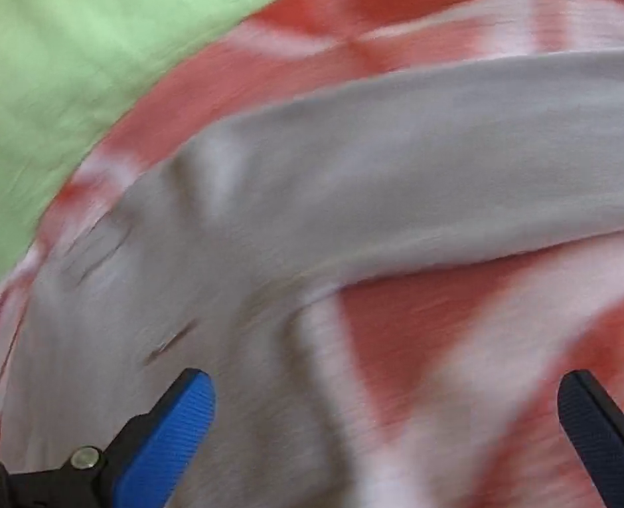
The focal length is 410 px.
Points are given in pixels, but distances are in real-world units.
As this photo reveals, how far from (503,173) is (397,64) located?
0.122 m

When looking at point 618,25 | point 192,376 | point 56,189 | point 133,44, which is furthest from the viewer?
point 56,189

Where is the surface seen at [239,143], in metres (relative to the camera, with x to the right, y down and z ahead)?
(-0.058, -0.083, 0.303)

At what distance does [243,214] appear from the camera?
27.9cm

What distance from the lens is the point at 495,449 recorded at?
0.451ft

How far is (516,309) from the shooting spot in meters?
0.159

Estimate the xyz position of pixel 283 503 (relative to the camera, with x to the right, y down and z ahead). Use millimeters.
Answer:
(-19, 120, 173)

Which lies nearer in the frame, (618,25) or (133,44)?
(618,25)

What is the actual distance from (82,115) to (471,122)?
374mm

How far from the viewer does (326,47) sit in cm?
32.4

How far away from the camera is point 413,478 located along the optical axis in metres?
0.152

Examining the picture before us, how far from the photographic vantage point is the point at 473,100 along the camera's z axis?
0.699 ft

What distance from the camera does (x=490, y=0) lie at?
23.5 cm

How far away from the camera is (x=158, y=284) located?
1.055ft

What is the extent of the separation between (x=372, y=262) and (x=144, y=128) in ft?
0.994

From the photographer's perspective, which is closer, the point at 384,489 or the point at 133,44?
the point at 384,489

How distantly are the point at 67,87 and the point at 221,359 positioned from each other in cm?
31.2

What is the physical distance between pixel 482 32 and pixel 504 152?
0.349 feet

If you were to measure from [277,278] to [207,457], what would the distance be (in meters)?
0.116

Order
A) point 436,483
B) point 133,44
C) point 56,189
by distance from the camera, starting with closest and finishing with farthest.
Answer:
point 436,483 < point 133,44 < point 56,189

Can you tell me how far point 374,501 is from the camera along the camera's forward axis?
150 millimetres

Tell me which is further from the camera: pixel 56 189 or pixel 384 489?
pixel 56 189

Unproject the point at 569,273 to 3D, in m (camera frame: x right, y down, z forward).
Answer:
(0.109, 0.009, 0.149)
